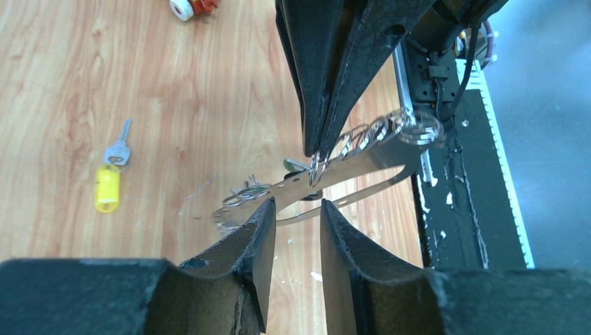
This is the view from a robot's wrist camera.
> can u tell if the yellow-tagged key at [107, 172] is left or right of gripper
It's left for the yellow-tagged key at [107, 172].
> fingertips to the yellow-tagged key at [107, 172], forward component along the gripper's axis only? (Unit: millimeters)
105 millimeters or so.
